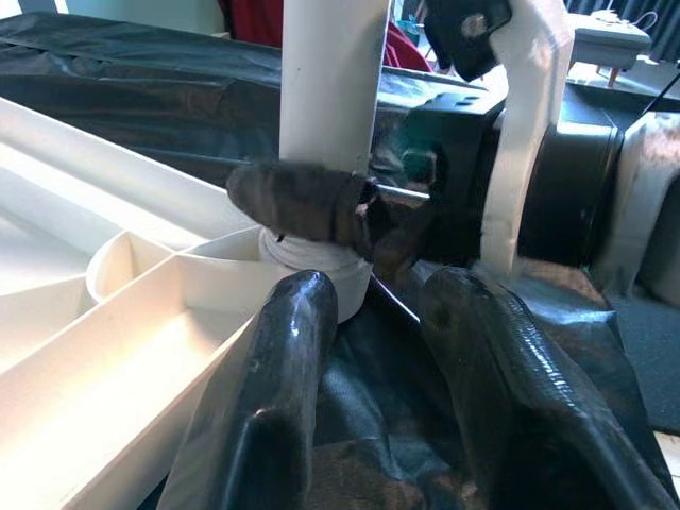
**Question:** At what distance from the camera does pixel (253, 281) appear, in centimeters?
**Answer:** 17.6cm.

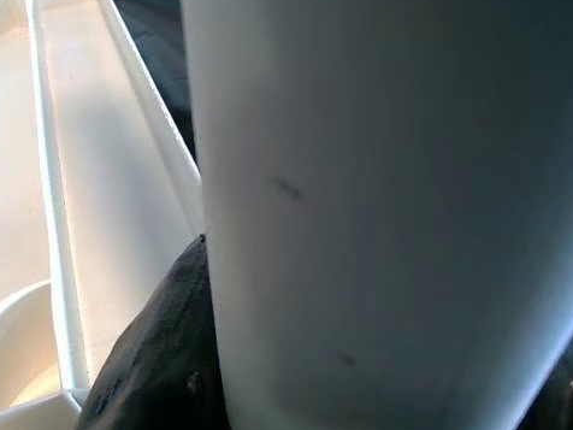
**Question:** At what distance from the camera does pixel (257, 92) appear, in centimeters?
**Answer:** 4.9cm.

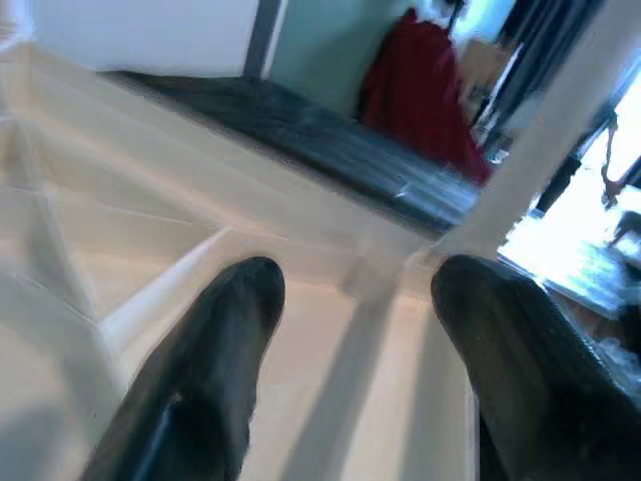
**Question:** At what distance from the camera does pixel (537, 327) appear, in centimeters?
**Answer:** 6.5cm.

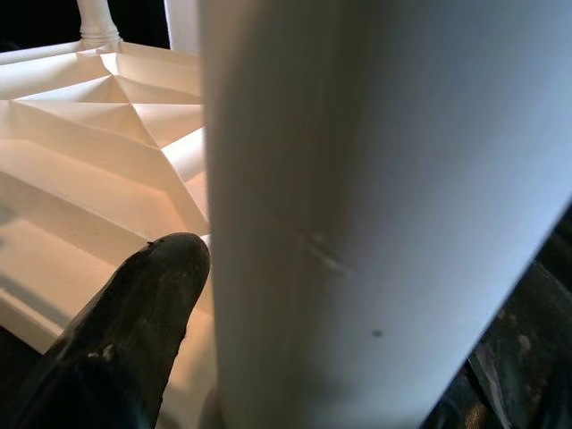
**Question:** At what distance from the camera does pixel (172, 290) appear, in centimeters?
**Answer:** 7.6cm.

